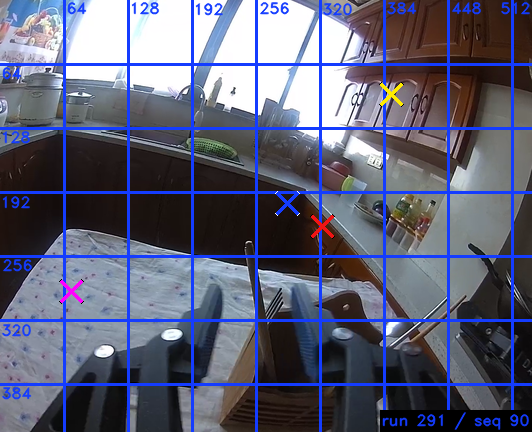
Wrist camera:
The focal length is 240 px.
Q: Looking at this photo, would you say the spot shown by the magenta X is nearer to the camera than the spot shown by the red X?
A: Yes
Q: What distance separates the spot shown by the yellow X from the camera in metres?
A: 1.28 m
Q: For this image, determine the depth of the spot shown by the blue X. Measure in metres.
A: 1.40 m
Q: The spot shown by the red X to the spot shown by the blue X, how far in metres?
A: 0.27 m
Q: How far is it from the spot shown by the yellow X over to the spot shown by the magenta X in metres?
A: 1.81 m
